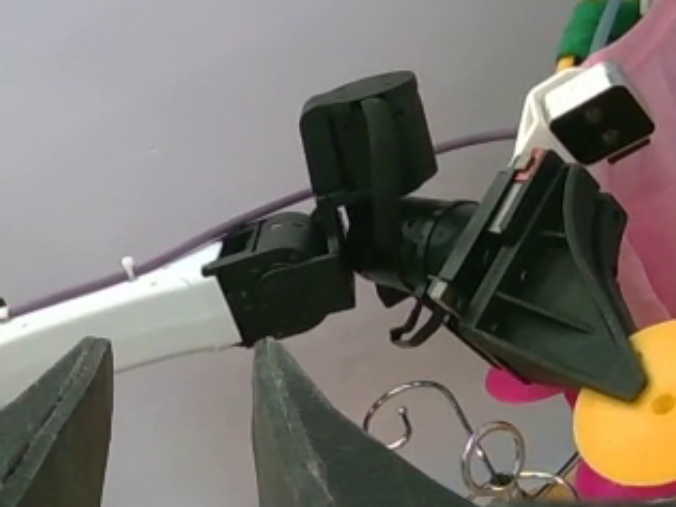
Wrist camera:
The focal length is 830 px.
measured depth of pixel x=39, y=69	0.780 m.
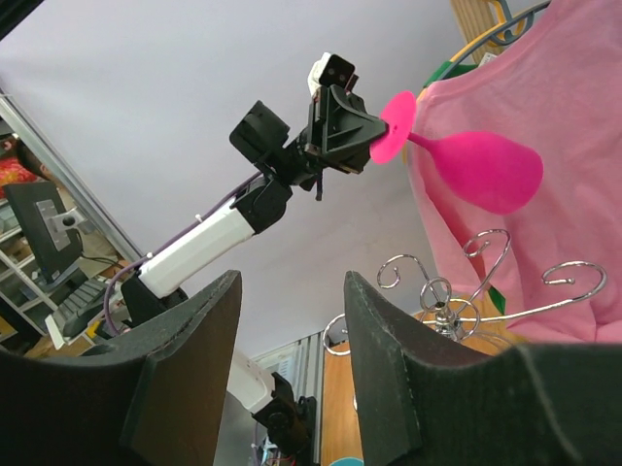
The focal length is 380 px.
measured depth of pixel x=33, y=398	0.042 m.
